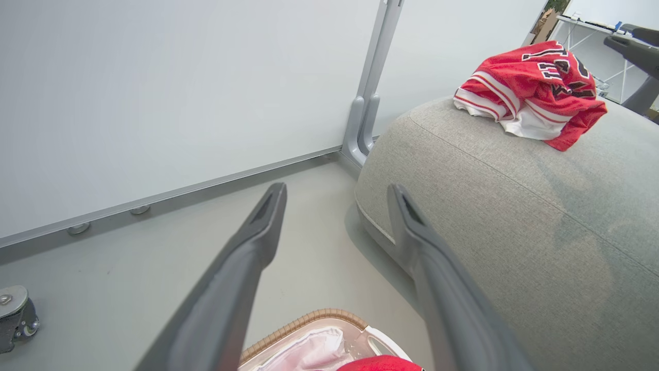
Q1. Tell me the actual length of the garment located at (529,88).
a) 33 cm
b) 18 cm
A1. b

